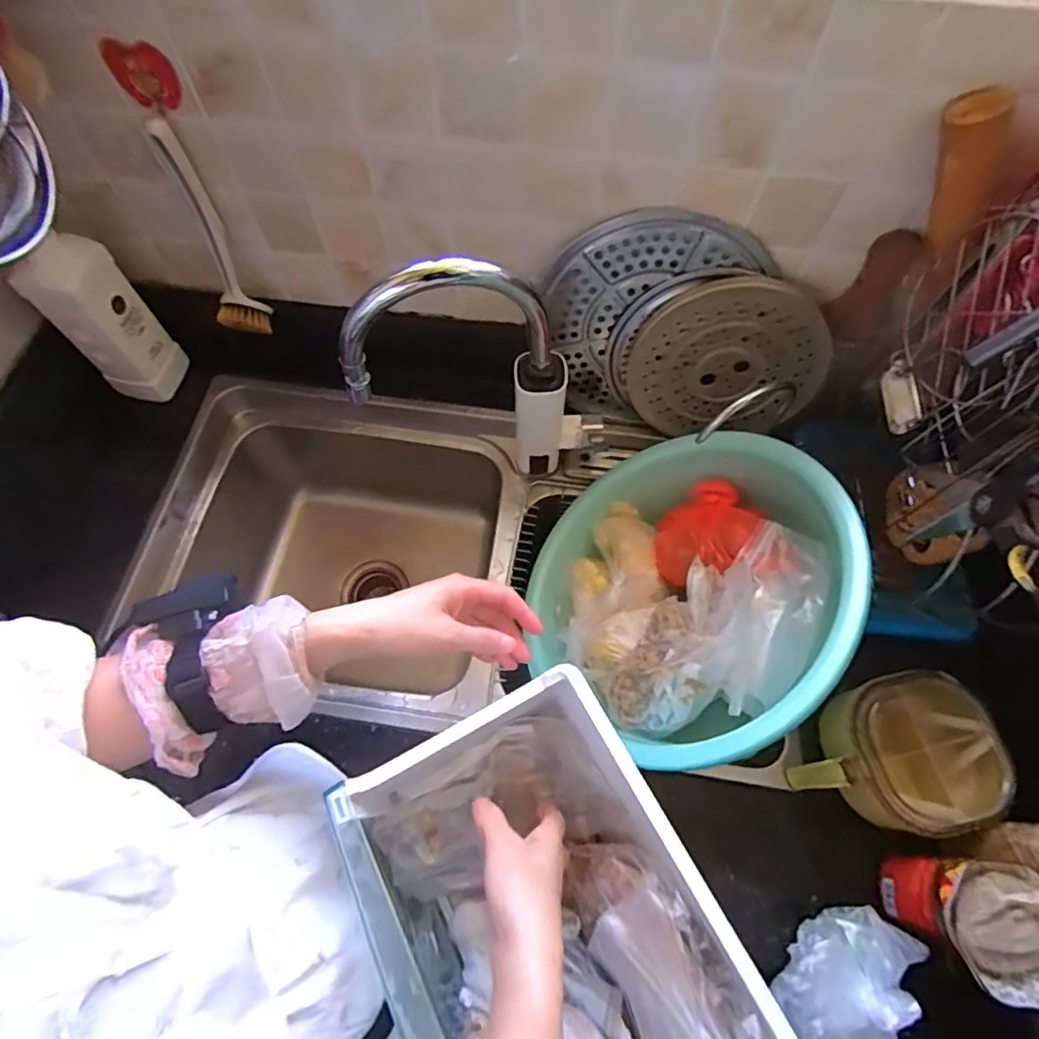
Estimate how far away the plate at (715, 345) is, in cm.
69.2
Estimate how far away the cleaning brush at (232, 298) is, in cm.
64.0
